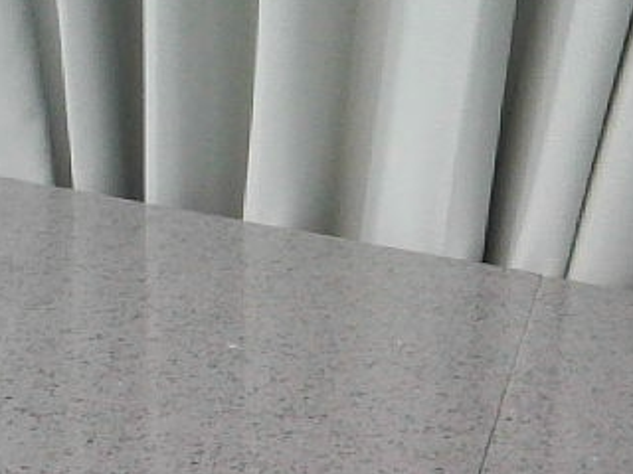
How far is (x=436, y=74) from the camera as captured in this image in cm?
66.7

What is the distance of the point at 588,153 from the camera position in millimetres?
655

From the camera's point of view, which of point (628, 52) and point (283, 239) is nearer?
point (628, 52)

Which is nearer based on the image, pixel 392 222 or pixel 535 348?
pixel 535 348

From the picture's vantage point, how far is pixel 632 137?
0.637m

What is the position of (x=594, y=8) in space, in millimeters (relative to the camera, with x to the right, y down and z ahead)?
(174, -142, 618)

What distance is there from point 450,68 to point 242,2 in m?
0.175

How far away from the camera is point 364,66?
0.710m

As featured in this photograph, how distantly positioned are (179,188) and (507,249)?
0.266m

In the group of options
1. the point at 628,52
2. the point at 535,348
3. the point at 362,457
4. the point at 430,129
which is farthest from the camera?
the point at 430,129

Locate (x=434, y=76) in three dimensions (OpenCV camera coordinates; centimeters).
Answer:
(8.0, -10.9, 66.9)

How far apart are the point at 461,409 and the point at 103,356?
0.637 feet

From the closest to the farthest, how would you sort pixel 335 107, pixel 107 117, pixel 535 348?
pixel 535 348, pixel 335 107, pixel 107 117

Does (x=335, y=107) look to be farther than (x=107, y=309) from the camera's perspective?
Yes

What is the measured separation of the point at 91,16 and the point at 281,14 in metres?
0.157

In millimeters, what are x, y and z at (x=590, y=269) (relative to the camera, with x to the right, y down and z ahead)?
(191, 23, 675)

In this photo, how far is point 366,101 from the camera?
2.350 ft

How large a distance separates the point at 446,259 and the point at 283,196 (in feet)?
0.449

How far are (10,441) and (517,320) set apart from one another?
1.027ft

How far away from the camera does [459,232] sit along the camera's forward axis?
0.696 meters

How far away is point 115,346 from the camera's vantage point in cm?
54.0

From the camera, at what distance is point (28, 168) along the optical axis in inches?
31.53

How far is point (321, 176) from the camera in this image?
0.749 meters
